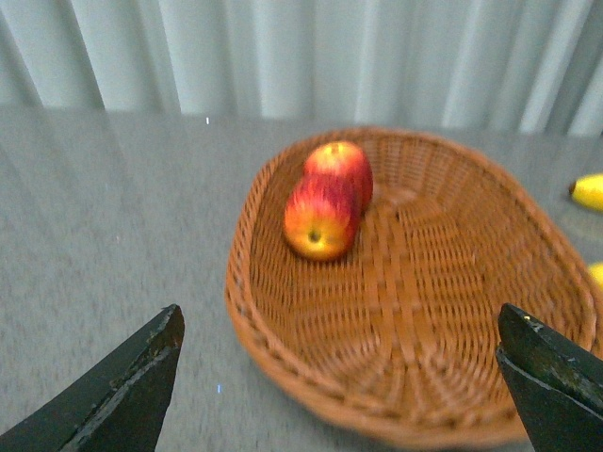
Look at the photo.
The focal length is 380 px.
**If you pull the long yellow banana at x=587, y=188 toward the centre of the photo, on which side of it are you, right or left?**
left

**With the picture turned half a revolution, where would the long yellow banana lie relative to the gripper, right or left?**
left

